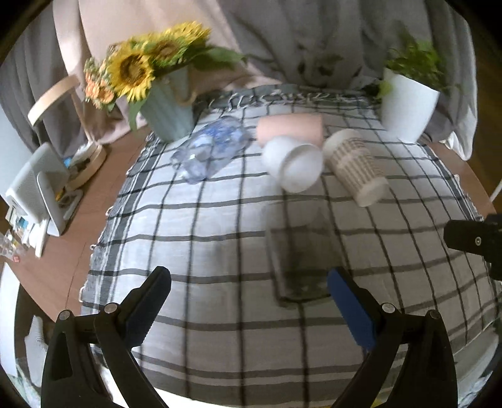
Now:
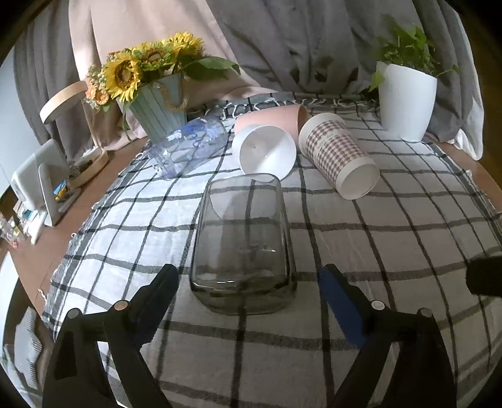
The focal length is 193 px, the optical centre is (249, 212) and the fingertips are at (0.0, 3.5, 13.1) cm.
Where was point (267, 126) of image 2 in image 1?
[304, 145]
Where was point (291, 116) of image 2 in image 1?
[315, 127]
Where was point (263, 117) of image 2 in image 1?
[287, 125]
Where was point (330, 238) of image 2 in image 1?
[352, 242]
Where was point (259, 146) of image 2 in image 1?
[294, 161]
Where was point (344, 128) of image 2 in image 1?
[364, 146]
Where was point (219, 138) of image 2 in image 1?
[240, 139]
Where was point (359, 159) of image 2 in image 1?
[376, 179]
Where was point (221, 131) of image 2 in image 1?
[242, 132]
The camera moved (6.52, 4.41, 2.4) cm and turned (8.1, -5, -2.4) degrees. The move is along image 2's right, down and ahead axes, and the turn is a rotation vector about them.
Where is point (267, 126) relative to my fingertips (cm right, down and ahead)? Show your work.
Match in image 1: (304, 145)
Lens distortion: small
Corrected for the turn = (304, 145) rotated by (-8.1, 5, 2.4) degrees = (322, 176)
Disparity in x = 322 - 267 = 55 px
Pixels from centre = 322 - 249 = 73 px
Depth = (focal length × move right - pixels from centre × move ahead) / disparity = (193 × 6.52 - 73 × 2.4) / 55 = (1258.36 - 175.2) / 55 = 1083.16 / 55 = 19.7 cm
Right of the camera ≈ 2.0 cm
Down from the camera ≈ -9.4 cm
Offset = (right, down, depth) - fingertips = (2.0, -9.4, 19.7) - (0.0, 3.5, 13.1) = (2.0, -12.9, 6.6) cm
Between the fingers? no
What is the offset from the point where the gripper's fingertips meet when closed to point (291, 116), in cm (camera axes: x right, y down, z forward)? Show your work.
Match in image 1: (315, 127)
Lens distortion: too large to triangulate
Depth by eye ≈ 22.6 cm
Right of the camera ≈ 5.5 cm
Down from the camera ≈ -12.6 cm
Offset = (right, down, depth) - fingertips = (5.5, -12.6, 22.6) - (0.0, 3.5, 13.1) = (5.5, -16.1, 9.5) cm
Between the fingers? no
